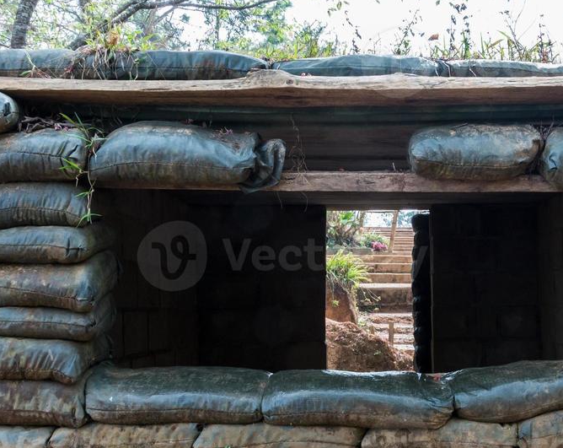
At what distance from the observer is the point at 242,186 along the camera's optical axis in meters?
2.98

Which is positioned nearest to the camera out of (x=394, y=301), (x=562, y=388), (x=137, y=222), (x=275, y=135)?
(x=562, y=388)

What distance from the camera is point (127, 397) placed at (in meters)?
2.82

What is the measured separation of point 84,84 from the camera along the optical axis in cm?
299

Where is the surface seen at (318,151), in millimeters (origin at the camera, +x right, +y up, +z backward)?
(245, 455, -3839)

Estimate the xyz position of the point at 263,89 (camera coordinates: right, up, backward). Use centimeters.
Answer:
(-7, 61, -281)

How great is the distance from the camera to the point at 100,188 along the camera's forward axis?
3.22m

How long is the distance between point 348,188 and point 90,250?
4.17 feet

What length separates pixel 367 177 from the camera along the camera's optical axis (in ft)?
9.76

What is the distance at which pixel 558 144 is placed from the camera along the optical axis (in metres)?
2.74

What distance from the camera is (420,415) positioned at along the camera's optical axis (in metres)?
2.64

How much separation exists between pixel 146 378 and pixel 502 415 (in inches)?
68.4

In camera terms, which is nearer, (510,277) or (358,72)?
(358,72)

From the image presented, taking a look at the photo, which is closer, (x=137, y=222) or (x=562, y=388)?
(x=562, y=388)

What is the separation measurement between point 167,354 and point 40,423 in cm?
182

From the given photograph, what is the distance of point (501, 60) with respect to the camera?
2.97m

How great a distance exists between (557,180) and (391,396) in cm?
130

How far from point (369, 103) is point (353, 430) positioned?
1.60 metres

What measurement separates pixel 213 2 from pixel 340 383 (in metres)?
7.37

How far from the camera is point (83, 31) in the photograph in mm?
3570

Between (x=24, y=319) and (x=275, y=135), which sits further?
(x=275, y=135)

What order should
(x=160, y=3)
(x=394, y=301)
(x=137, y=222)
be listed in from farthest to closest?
(x=394, y=301) > (x=160, y=3) > (x=137, y=222)

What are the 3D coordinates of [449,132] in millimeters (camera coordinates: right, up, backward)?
(822, 441, -2859)
